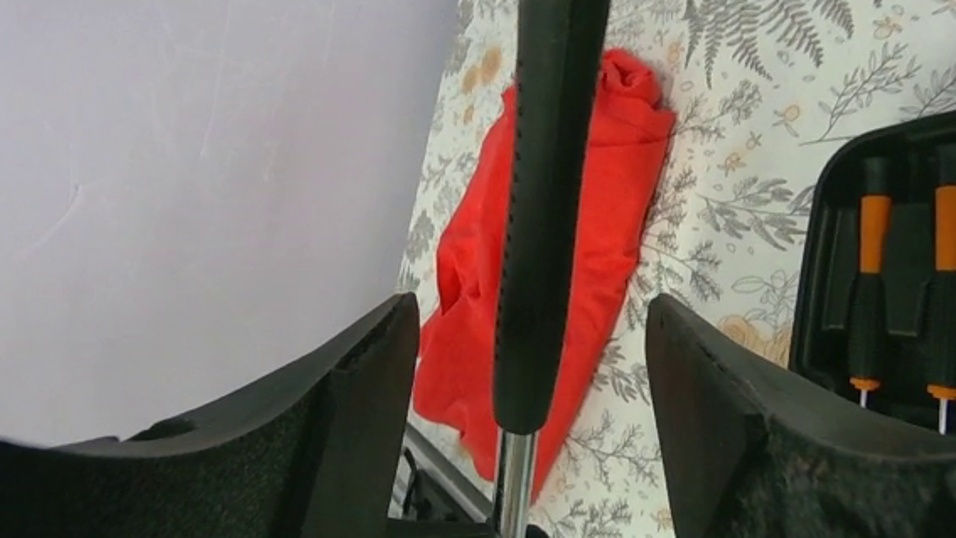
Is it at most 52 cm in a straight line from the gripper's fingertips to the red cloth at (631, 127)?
Yes.
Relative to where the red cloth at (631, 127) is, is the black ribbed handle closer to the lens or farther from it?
Closer.
